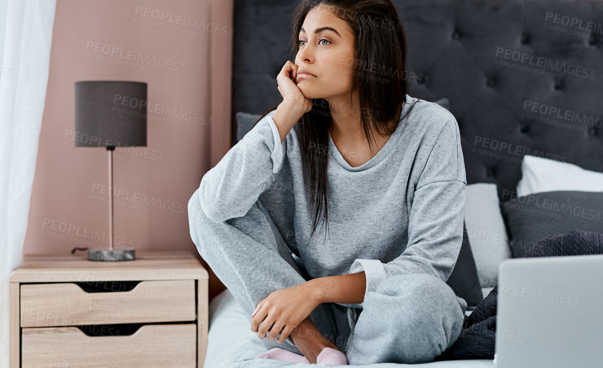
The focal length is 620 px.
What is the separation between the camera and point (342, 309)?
1.31m

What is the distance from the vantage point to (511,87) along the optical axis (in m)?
2.27

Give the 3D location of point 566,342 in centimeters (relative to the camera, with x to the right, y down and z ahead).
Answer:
(34, 20, 77)

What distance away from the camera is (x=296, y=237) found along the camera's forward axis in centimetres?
143

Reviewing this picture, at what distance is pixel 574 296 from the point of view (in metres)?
0.76

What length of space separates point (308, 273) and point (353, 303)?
22 centimetres

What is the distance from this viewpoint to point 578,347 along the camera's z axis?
2.54 feet

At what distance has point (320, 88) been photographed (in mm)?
1351

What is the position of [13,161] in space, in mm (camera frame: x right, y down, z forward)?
(-765, -60, 1670)

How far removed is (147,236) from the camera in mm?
2192

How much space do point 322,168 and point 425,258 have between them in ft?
1.07

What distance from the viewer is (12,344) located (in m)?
1.61

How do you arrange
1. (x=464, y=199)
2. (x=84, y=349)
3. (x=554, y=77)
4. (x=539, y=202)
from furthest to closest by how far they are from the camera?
(x=554, y=77) > (x=539, y=202) > (x=84, y=349) > (x=464, y=199)

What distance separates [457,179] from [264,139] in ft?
1.37

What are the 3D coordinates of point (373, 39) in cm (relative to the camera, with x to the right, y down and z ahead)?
(16, -32, 135)

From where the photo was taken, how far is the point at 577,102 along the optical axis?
2290mm

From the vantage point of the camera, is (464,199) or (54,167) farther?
(54,167)

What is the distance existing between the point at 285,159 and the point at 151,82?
0.95 meters

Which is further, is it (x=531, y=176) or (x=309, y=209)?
(x=531, y=176)

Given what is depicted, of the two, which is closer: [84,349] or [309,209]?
[309,209]

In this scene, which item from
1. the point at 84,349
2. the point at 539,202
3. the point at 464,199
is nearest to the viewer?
the point at 464,199

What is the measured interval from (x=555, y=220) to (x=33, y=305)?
4.95 ft

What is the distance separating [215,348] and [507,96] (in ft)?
4.86
